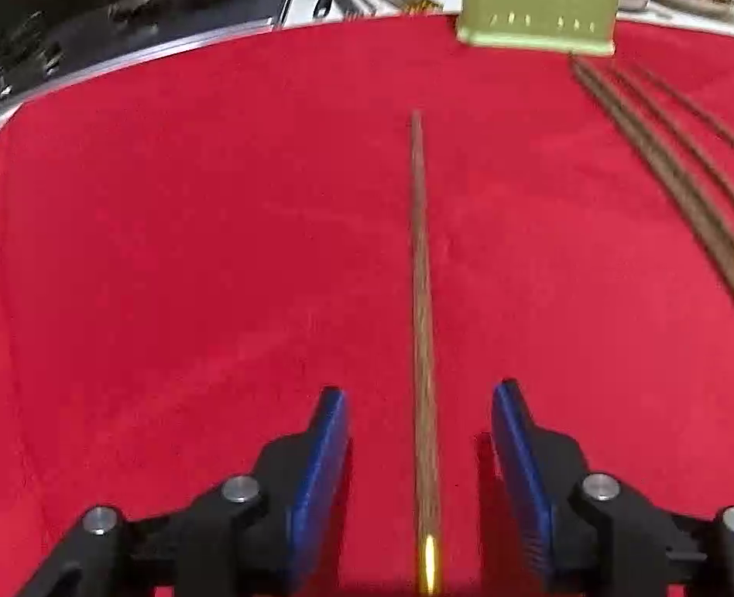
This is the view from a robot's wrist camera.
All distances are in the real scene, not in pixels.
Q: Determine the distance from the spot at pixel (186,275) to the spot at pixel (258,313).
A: 0.045 m
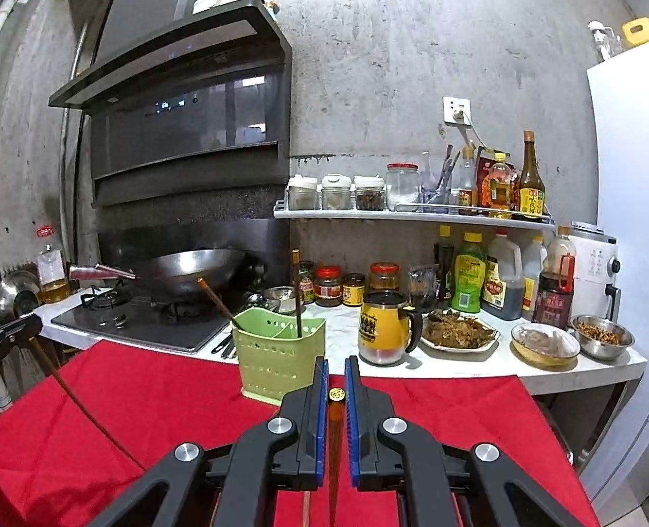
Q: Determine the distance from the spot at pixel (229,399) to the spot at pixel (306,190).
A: 0.565 m
